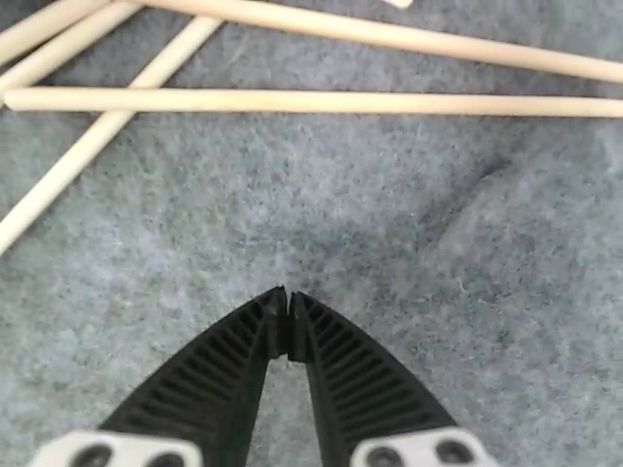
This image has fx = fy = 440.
3D dist pixel (x=614, y=394) to the carpet near (x=437, y=242): 88 mm
pixel (x=34, y=197) to pixel (x=425, y=208) dist: 111 mm
the carpet near (x=437, y=242) camera depth: 139 mm
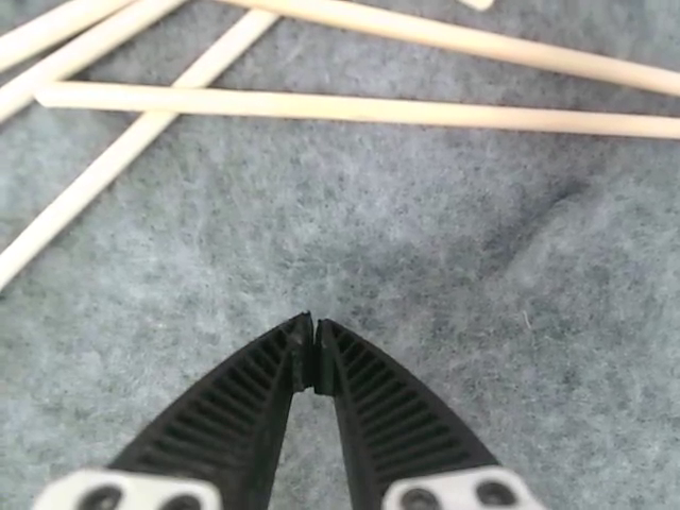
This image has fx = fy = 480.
3D dist pixel (x=642, y=462) to the chopsticks near (x=351, y=106): 143 mm
pixel (x=435, y=302) to pixel (x=208, y=289) dist: 62 mm
the chopsticks near (x=351, y=106) camera depth: 123 mm
